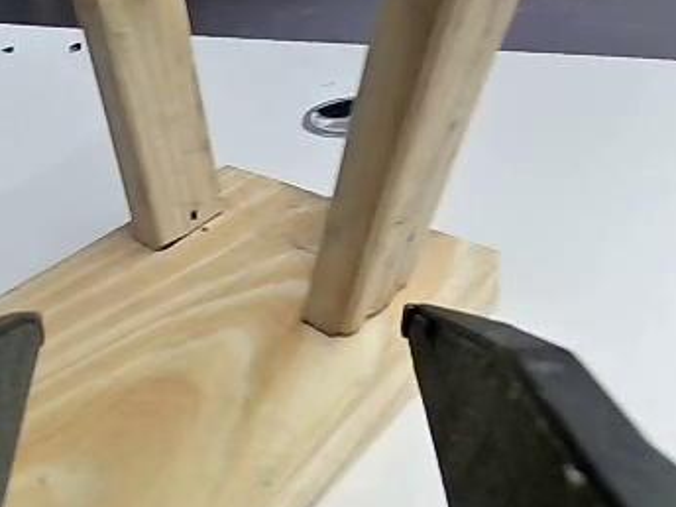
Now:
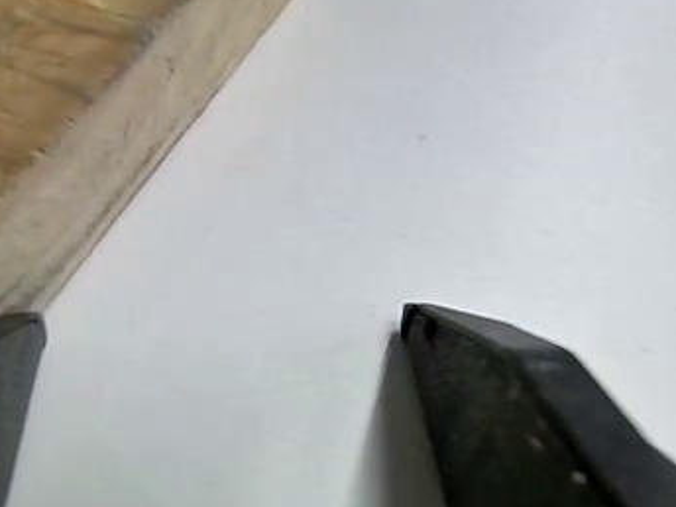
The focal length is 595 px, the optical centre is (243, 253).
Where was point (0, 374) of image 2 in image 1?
on the gripper
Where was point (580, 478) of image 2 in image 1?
on the gripper
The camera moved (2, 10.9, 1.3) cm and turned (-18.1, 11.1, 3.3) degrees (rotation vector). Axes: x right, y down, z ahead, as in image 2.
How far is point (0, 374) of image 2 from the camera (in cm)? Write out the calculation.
In image 1: it moves with the camera, so can't triangulate
Estimated depth ≈ 8.4 cm
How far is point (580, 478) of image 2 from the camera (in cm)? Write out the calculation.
In image 1: it moves with the camera, so can't triangulate
Estimated depth ≈ 5.7 cm
